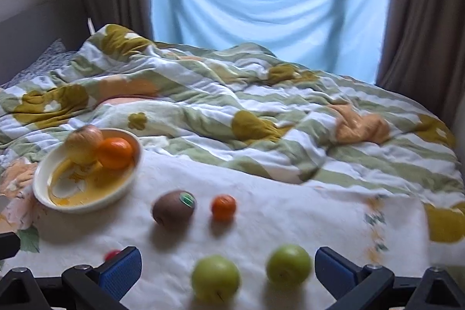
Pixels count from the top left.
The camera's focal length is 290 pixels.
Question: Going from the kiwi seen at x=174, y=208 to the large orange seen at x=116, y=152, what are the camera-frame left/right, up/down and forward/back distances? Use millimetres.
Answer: 106 to the left, 78 up, 72 forward

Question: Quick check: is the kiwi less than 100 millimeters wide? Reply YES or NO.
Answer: YES

